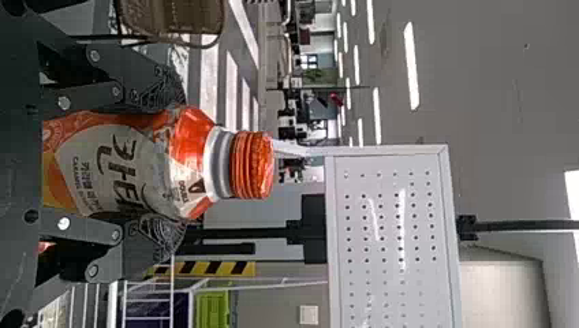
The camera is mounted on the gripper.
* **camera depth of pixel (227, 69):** 425.2 cm
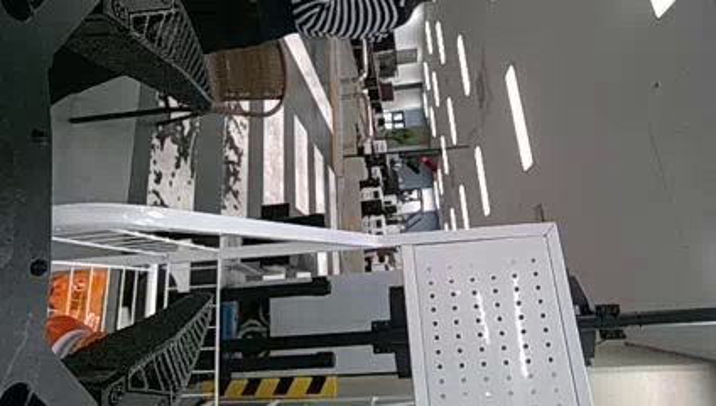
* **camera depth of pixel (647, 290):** 225.8 cm
